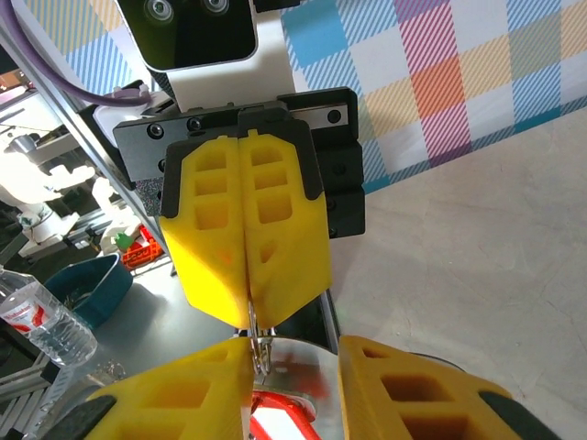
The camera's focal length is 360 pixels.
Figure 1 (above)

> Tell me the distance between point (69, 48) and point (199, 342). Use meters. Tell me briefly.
Looks like 0.514 m.
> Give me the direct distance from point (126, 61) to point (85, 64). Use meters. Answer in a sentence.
It comes to 0.066 m.
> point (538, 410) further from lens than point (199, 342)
No
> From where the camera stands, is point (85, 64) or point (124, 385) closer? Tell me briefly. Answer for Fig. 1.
Closer: point (124, 385)
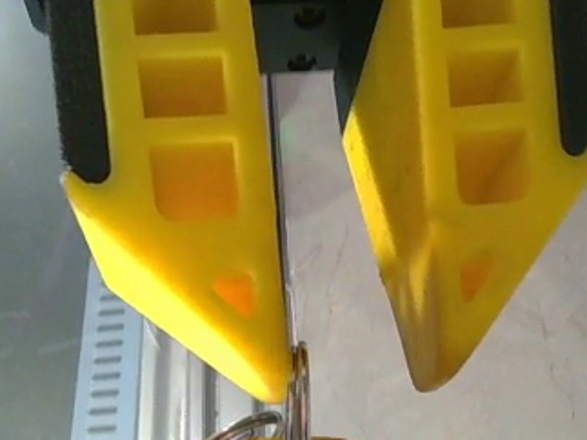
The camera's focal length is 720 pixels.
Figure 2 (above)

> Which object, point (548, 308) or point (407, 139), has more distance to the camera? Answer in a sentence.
The farther one is point (548, 308).
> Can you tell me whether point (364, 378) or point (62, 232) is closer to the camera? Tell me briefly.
point (364, 378)
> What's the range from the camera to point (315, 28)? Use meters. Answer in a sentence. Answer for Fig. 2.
I'd estimate 0.146 m.
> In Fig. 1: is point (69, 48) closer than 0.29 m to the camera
No
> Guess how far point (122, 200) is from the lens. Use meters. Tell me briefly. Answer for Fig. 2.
Roughly 0.088 m.
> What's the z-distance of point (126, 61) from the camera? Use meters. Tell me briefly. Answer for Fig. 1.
Around 0.592 m.
